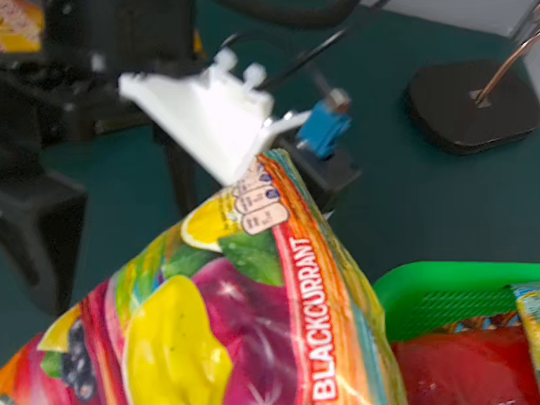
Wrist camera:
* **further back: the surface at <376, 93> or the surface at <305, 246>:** the surface at <376, 93>
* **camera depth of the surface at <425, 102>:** 55 centimetres
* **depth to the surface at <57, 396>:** 14 centimetres
